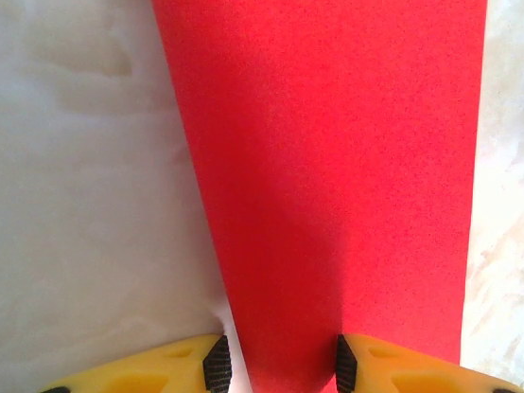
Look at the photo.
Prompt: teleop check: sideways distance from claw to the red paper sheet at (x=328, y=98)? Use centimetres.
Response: Right 1.1 centimetres.

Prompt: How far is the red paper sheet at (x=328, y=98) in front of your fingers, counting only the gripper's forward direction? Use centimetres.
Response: 1.7 centimetres.

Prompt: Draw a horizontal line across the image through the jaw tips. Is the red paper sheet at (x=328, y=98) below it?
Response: No.

